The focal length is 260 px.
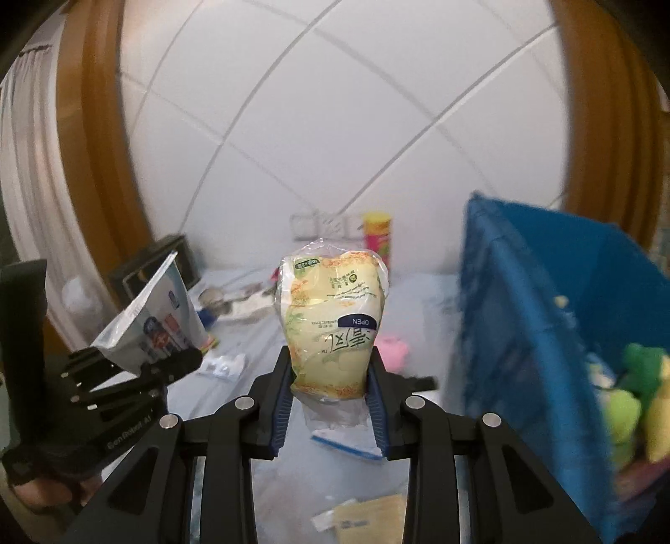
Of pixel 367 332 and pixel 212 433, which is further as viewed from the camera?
pixel 367 332

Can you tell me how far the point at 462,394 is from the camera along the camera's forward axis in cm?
39.9

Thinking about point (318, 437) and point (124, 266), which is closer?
point (318, 437)

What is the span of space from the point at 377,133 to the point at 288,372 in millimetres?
648

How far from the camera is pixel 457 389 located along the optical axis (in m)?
0.408

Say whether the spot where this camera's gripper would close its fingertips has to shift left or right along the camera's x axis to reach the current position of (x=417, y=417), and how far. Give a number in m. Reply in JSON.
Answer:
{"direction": "right", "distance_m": 0.026}

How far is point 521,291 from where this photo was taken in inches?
7.65

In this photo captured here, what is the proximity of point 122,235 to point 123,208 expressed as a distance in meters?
0.118

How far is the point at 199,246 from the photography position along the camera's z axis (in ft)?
2.847

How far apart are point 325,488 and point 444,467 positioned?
1.187 feet

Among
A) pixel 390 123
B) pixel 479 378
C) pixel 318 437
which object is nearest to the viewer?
pixel 479 378

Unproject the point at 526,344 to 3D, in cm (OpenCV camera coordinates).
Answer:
(15.7, 4.8, 16.1)

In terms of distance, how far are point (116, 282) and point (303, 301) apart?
747 mm

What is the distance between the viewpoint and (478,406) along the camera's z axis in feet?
0.834

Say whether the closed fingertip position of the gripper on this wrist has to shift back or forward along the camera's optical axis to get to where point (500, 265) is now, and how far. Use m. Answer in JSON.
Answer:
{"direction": "forward", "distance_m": 0.115}

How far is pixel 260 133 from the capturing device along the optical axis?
61.5cm

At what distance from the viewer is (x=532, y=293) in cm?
18.2

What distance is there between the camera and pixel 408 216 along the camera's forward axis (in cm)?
68.3

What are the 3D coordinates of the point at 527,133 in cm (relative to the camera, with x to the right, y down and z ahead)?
(53.6, -41.2, 45.9)

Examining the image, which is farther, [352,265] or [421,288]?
[421,288]

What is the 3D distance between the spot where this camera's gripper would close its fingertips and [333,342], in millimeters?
29

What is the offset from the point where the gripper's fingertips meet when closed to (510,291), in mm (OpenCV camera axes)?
(175, -30, 80)

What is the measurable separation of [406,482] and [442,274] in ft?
1.934

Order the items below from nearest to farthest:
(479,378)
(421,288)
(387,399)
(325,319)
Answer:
(387,399)
(325,319)
(479,378)
(421,288)

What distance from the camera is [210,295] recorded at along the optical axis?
674 mm

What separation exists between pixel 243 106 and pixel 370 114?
355 mm

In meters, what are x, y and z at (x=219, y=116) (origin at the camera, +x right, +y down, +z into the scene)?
(-0.327, -0.495, 0.594)
